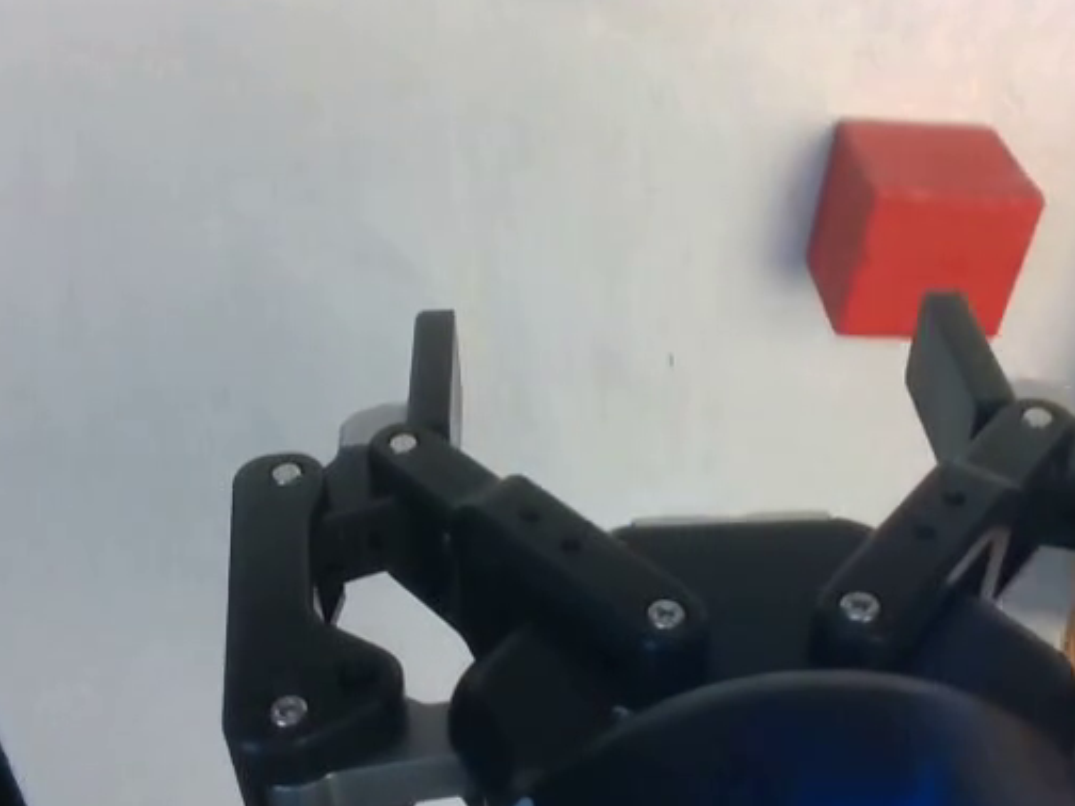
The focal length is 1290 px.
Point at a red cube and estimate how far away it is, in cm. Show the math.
Location: (920, 222)
Endpoints: (814, 226), (1033, 236)
Size in pixels = √((1033 − 814)² + (236 − 226)²) = 219 px
True size ≈ 6.8 cm
Depth = focal length × true size ÷ size in pixels = 1290 × 6.8 ÷ 219 = 40.1 cm
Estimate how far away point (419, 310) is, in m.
0.441
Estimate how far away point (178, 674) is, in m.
0.554
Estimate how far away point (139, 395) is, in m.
0.460
